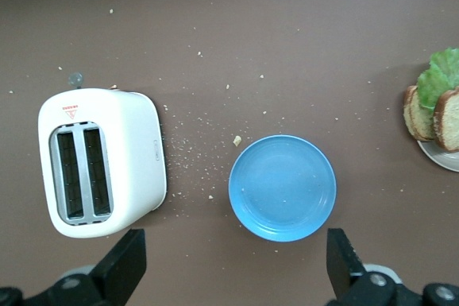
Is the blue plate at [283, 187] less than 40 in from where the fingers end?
Yes.
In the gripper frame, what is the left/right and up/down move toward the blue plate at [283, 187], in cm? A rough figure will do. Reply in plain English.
In the end effector's frame, pointing the fingers straight at the blue plate at [283, 187] calls for a shift of 6 cm to the right and 10 cm down.
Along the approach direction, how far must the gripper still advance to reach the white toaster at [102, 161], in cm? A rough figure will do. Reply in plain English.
Depth-wise, along the approach, the white toaster at [102, 161] lies in front of the fingers by 30 cm.
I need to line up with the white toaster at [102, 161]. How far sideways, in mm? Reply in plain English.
The lateral offset of the white toaster at [102, 161] from the gripper fingertips is 224 mm to the left.
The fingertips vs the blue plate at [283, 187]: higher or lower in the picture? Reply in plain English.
In the picture, the fingertips appear lower than the blue plate at [283, 187].
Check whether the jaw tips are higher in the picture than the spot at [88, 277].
Yes.
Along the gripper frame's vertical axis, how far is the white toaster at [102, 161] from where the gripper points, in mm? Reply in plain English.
In the gripper frame, the vertical correction needed to align with the white toaster at [102, 161] is 29 mm down.
